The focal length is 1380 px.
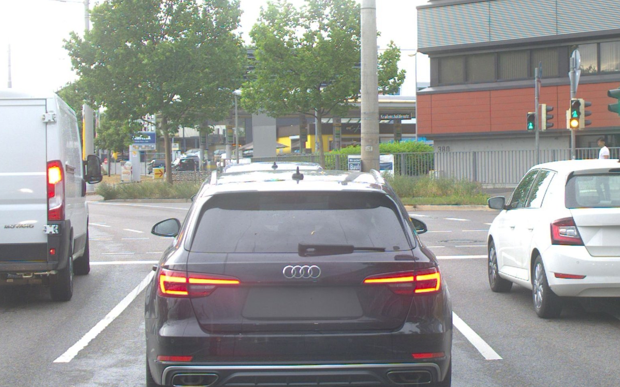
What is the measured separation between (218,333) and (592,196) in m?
5.87

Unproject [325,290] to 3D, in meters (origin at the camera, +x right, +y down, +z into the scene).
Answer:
(0.08, 0.51, 7.28)

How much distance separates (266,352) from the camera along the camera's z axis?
7.26 meters

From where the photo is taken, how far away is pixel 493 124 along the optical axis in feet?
202

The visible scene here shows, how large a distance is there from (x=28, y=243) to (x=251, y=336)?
697 centimetres

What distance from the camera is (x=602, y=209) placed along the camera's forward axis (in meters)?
12.0

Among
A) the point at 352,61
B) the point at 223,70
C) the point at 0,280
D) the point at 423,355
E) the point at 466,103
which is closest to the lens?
the point at 423,355

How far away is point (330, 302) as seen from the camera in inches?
289

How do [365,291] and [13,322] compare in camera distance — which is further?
[13,322]

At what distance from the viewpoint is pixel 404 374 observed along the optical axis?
24.0 ft

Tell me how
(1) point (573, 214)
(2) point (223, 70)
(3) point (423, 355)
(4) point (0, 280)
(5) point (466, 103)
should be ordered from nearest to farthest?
(3) point (423, 355) → (1) point (573, 214) → (4) point (0, 280) → (2) point (223, 70) → (5) point (466, 103)

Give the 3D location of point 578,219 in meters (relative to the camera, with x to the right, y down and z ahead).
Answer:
(2.37, 0.23, 12.17)

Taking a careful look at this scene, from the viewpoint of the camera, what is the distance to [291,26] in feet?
157

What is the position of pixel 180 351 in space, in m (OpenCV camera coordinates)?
(-0.69, 0.84, 7.33)

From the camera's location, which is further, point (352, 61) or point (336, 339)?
point (352, 61)

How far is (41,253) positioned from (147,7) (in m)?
43.7

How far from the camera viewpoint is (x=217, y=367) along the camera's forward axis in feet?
24.0

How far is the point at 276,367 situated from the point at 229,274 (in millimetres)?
548

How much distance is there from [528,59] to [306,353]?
54.7 metres

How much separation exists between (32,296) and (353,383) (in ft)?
23.7

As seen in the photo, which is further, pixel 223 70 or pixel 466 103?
pixel 466 103

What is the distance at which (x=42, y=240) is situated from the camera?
13836 millimetres

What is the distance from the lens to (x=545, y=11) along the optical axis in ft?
195
